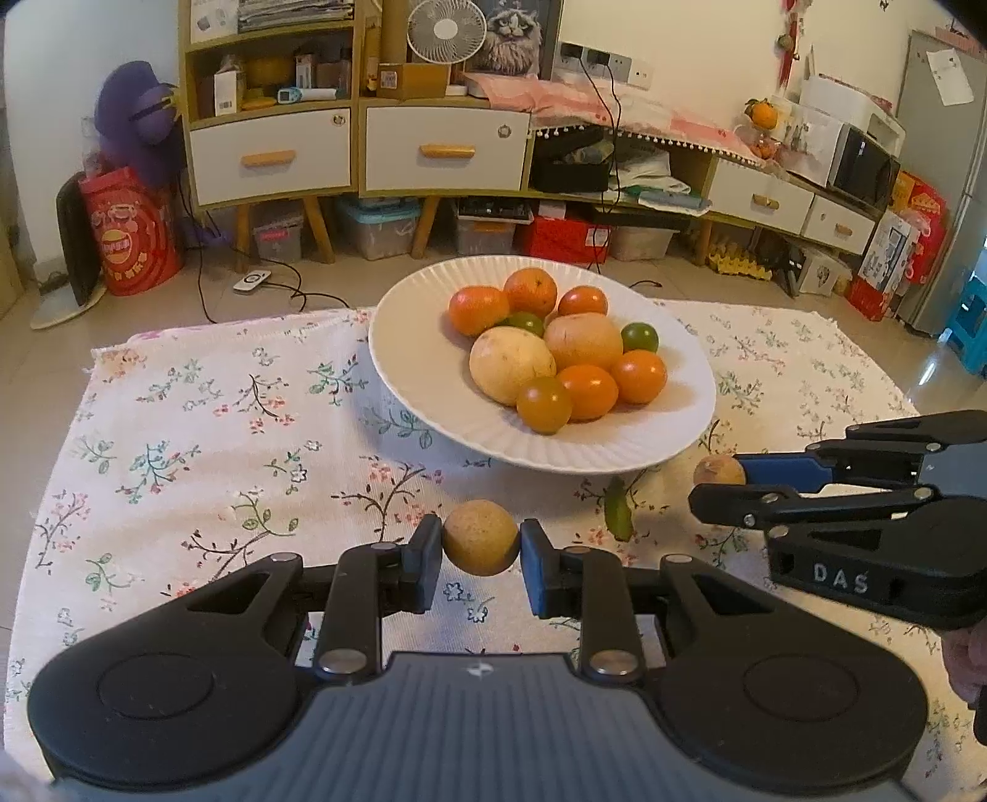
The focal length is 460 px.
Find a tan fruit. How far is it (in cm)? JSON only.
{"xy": [482, 538], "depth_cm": 14.1}
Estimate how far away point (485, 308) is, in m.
0.27
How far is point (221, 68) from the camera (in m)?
0.65
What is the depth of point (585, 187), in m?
1.00
